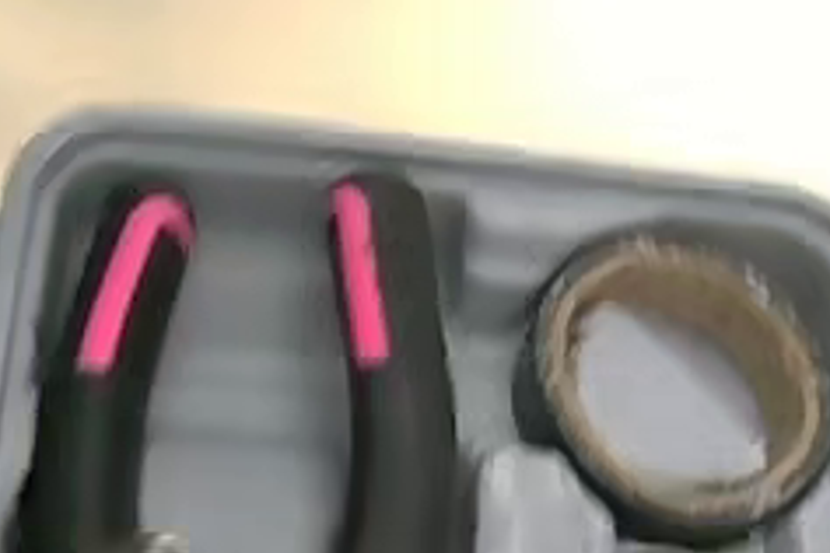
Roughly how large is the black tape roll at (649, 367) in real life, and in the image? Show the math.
True span ≈ 4.3 cm
Endpoints: (554, 275), (793, 506)
Span in pixels = √((793 - 554)² + (506 - 275)²) = 332 px
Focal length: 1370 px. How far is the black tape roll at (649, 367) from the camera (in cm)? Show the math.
Distance = focal length × true span / span in pixels = 1370 × 4.3 / 332 = 17.7 cm
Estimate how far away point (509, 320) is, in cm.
19.0
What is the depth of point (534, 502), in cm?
16.8
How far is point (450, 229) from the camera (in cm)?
18.8
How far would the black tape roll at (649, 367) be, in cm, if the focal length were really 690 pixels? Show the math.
Distance = focal length × true span / span in pixels = 690 × 4.3 / 332 = 8.9 cm
